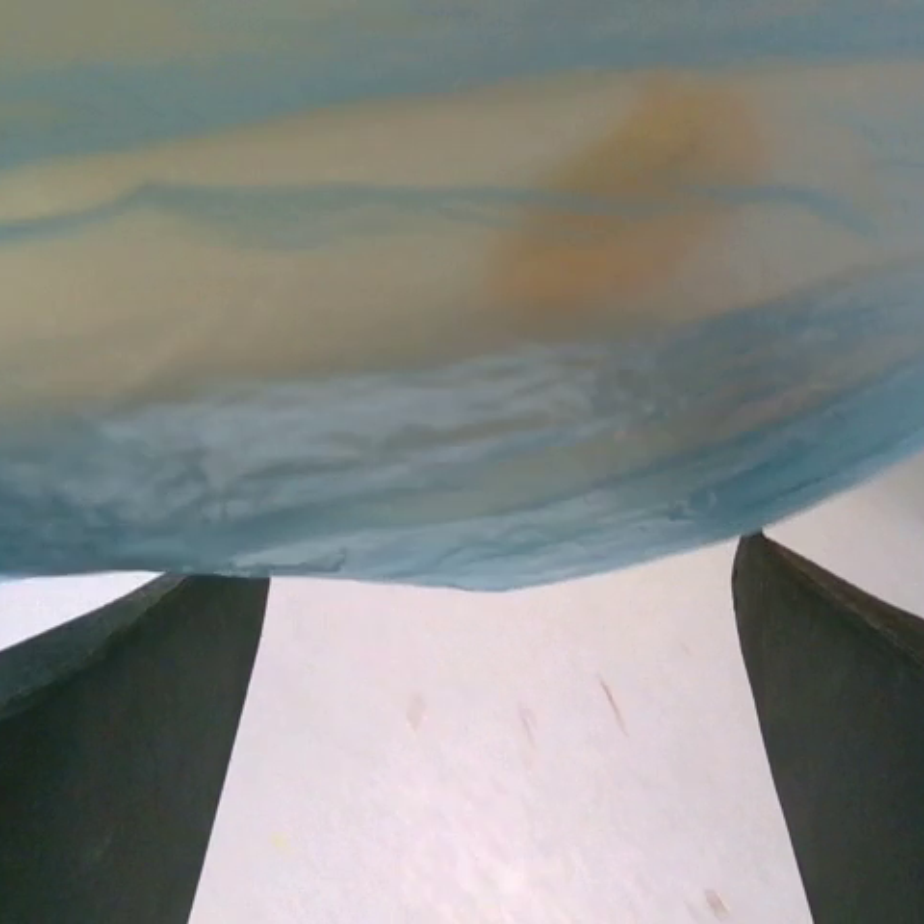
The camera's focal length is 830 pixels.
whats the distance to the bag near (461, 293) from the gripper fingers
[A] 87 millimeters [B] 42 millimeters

A

